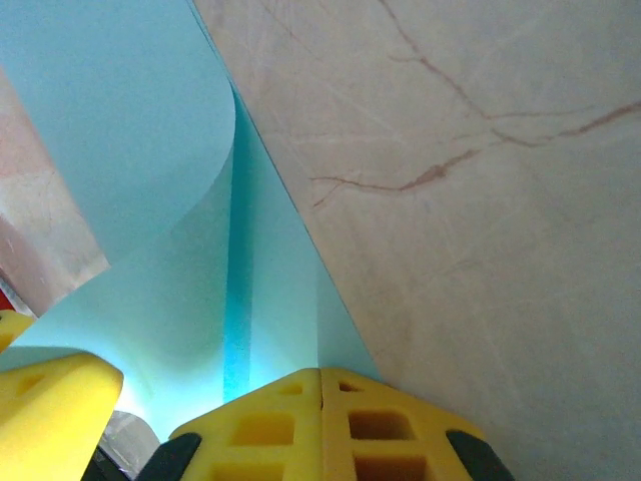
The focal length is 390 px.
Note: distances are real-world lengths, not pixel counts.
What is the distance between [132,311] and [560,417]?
3.58 inches

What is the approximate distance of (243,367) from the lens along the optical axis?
0.12m

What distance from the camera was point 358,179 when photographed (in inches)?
2.57

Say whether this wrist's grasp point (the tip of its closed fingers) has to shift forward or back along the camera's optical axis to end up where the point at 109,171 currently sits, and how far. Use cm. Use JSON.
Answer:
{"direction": "forward", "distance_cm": 3.3}

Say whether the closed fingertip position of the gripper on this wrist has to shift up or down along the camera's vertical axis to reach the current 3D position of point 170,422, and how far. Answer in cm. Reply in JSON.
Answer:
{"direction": "down", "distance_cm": 2.1}

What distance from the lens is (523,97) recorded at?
0.150 feet

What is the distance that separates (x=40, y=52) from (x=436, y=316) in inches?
5.61

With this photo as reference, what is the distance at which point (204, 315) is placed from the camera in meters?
0.10

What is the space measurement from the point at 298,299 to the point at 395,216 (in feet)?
0.11

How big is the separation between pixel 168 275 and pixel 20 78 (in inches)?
4.38

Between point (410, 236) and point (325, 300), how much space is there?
0.088ft

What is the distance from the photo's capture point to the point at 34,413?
0.09 metres

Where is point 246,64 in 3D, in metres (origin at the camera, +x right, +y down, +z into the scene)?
(-0.012, -0.032, 0.071)

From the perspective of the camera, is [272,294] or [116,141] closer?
[272,294]

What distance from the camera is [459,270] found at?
60mm

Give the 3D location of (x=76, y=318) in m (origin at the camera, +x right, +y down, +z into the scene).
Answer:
(-0.057, 0.018, 0.093)

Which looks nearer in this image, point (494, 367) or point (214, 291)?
point (494, 367)

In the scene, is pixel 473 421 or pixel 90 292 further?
pixel 90 292

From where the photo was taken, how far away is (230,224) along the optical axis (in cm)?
9.3

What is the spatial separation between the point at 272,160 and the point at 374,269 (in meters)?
0.03

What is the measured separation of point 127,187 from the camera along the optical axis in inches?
4.79

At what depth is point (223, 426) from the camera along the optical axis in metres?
0.07

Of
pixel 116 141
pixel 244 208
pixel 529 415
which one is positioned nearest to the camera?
pixel 529 415

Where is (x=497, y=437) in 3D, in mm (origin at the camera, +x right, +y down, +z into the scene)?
(31, 34, 67)

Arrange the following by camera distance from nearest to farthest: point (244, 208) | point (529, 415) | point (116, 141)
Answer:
point (529, 415) < point (244, 208) < point (116, 141)

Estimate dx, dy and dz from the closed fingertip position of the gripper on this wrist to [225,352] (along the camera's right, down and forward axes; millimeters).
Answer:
(-28, -3, 21)

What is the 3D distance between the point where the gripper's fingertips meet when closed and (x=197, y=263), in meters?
0.04
